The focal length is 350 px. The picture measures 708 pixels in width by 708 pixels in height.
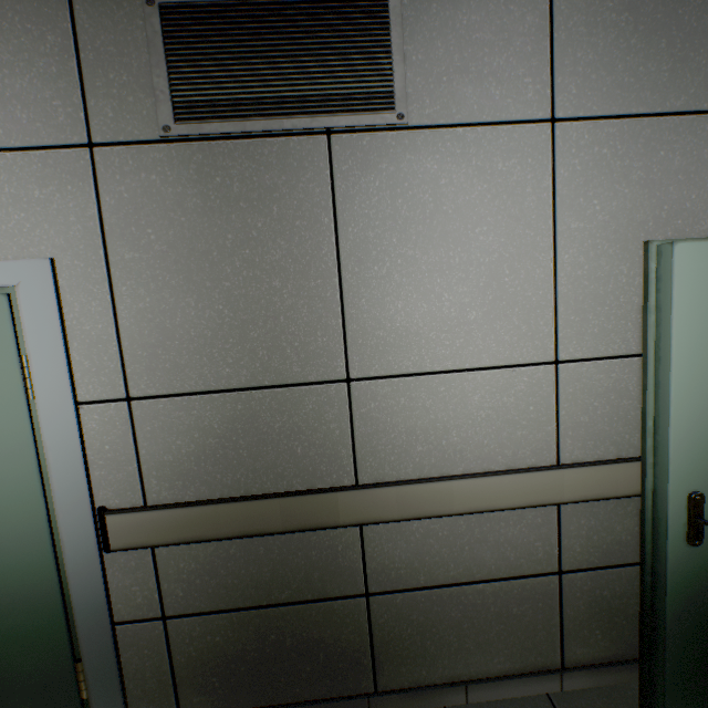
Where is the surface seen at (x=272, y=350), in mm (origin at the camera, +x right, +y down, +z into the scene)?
(-341, -16, 1485)

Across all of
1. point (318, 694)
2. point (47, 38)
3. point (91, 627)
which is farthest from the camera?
point (318, 694)

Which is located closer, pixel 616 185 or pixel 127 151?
pixel 127 151

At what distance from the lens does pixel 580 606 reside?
1.69 metres

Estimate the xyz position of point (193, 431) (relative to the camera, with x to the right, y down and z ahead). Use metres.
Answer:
(-0.68, 0.33, 1.50)

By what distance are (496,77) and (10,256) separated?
2053 mm

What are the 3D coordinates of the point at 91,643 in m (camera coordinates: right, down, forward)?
(-1.15, 1.27, 1.55)

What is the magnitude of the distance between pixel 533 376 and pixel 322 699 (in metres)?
1.79

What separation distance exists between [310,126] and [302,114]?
53 millimetres

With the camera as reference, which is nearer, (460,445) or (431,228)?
(431,228)

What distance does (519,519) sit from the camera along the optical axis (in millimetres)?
1628

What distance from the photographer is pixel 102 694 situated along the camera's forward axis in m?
1.58

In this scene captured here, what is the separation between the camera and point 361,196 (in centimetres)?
144

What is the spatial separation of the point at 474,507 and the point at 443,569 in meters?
0.35

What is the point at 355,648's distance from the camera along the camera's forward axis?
5.42 ft

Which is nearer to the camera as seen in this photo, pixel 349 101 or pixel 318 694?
pixel 349 101

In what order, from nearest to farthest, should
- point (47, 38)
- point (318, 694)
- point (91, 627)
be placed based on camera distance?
point (47, 38), point (91, 627), point (318, 694)

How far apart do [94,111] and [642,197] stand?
2.24 metres

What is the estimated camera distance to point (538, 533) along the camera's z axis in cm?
164

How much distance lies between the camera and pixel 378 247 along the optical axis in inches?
57.7

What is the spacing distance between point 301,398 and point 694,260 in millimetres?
1581

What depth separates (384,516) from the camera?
154 cm

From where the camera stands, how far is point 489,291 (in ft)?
4.95
